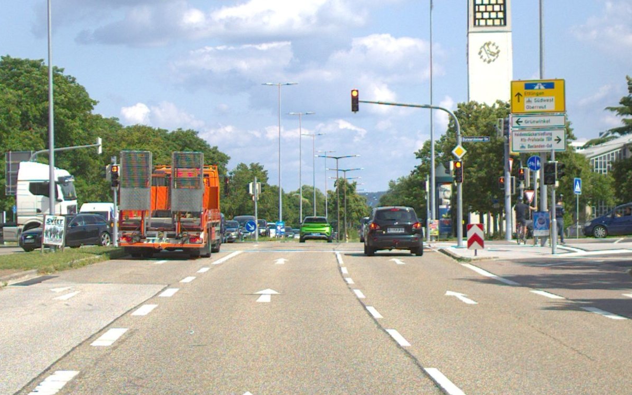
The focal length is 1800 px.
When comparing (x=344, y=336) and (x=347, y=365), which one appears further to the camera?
(x=344, y=336)

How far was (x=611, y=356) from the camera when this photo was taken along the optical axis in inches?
781

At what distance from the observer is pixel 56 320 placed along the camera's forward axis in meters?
24.5

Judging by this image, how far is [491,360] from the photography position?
1898cm

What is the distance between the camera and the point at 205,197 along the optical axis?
5287 cm

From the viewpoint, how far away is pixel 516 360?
62.4ft

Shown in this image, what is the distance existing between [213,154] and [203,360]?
1358 inches

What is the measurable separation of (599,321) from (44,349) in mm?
9649

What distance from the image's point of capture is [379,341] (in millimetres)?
21356

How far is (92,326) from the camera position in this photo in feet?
77.4

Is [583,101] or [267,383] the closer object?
[267,383]

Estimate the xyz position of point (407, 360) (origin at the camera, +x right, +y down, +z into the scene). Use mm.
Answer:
(961, 1684, 18815)

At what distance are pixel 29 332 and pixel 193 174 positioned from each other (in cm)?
3069

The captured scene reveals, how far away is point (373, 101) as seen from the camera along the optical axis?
67.7 m

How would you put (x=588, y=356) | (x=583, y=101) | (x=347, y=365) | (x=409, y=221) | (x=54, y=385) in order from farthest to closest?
(x=583, y=101) → (x=409, y=221) → (x=588, y=356) → (x=347, y=365) → (x=54, y=385)

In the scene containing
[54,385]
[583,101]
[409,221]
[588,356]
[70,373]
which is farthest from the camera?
[583,101]

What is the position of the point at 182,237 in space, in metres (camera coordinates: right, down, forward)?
(-3.95, 1.18, 53.09)

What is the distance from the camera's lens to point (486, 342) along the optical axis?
70.7ft

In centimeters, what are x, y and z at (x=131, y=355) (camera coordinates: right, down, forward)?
(-196, 167, 1916)

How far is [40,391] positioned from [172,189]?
152ft

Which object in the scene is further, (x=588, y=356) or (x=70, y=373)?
(x=588, y=356)

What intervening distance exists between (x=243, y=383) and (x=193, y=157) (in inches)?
1455

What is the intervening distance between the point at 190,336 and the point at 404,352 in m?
3.19
